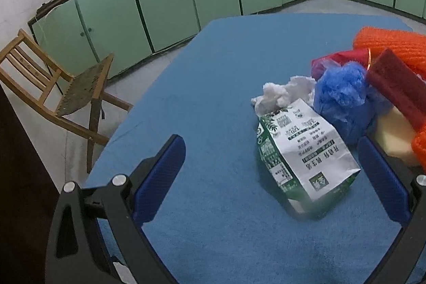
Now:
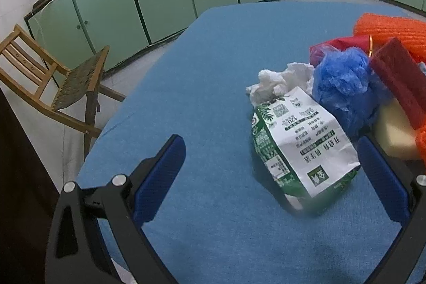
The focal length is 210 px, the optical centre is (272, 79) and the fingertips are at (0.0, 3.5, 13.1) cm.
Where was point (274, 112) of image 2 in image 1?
[278, 122]
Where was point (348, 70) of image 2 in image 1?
[347, 84]
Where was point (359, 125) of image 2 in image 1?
[357, 134]
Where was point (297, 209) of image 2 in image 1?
[299, 212]
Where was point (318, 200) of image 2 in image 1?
[319, 204]
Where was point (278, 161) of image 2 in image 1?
[281, 168]
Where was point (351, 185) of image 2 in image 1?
[350, 190]
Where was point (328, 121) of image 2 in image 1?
[328, 131]
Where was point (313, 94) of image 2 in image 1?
[315, 106]
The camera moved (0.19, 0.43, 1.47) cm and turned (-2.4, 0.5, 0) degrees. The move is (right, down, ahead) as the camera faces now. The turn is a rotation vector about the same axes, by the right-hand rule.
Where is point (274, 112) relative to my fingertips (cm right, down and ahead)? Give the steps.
Match in image 1: (278, 122)
Lens distortion: small
Corrected for the turn = (278, 122) rotated by (2.4, -0.5, 0) degrees = (276, 113)
Shift in x = 276 − 274 = 2 px, too small to triangulate
Depth ≈ 21.0 cm
Right of the camera = (x − centre x) × depth / focal length = (274 − 272) × 21.0 / 210 = 0.2 cm
Down from the camera = (y − centre y) × depth / focal length = (112 − 79) × 21.0 / 210 = 3.3 cm
From the fingertips = (right, down, depth) − fingertips = (0.2, 3.3, 21.0) − (0.0, 3.5, 13.1) = (0.2, -0.2, 7.9) cm
Is that point where the fingertips would close? no
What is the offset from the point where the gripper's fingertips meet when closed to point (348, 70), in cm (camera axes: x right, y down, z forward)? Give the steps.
Match in image 1: (347, 84)
Lens distortion: small
Corrected for the turn = (347, 84) rotated by (2.4, -0.5, 0) degrees = (345, 75)
Shift in y = 75 − 70 = 5 px, too small to triangulate
Depth ≈ 18.3 cm
Right of the camera ≈ 7.0 cm
Down from the camera ≈ -0.8 cm
From the fingertips = (right, down, depth) − fingertips = (7.0, -0.8, 18.3) − (0.0, 3.5, 13.1) = (7.0, -4.3, 5.2) cm
Is that point where the fingertips would close? no
